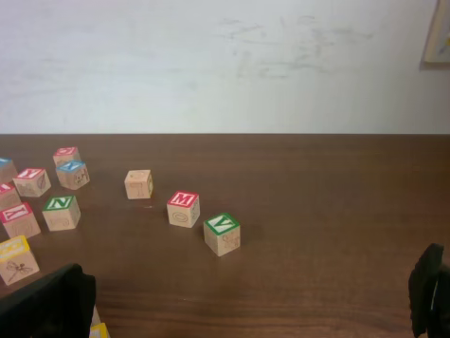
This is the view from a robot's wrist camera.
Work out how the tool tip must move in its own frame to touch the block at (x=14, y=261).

8.6 in to the left, 5.3 in down and 6.4 in forward

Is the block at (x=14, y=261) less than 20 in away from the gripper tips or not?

Yes

